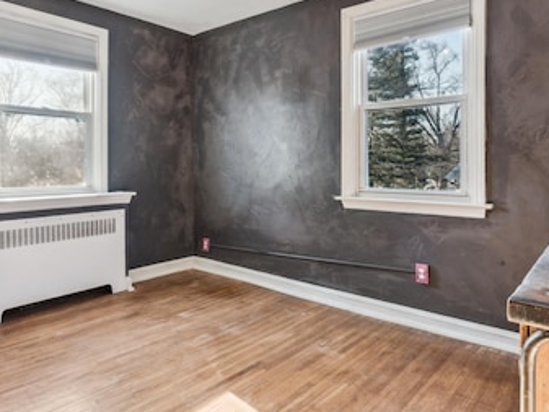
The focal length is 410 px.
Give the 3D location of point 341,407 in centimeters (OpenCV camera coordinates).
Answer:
(29, 91, 199)

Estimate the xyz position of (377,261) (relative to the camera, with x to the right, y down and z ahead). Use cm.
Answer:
(74, 39, 311)

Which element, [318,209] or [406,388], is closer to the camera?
[406,388]

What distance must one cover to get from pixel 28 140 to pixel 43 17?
3.22 feet

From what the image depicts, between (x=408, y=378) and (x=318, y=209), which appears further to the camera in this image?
(x=318, y=209)

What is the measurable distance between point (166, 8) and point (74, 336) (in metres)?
2.73

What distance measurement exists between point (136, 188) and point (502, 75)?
3055mm

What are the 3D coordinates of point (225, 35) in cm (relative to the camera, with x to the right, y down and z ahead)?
(-49, -170, 388)

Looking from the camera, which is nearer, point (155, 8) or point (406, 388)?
point (406, 388)

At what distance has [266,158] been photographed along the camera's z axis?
3.70m

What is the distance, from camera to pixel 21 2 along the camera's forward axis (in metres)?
2.88

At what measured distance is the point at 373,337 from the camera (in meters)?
2.75

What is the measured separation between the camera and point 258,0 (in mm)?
3330

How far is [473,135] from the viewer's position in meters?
2.62

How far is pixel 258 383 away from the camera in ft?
7.10

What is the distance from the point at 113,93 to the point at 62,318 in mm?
1918

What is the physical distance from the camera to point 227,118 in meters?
3.95

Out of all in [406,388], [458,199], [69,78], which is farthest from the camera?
[69,78]

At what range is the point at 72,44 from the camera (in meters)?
3.19

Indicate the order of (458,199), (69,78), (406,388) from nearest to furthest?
1. (406,388)
2. (458,199)
3. (69,78)

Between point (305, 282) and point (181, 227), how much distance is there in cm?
151

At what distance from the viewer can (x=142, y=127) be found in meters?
3.80

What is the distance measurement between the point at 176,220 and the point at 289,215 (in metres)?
1.30
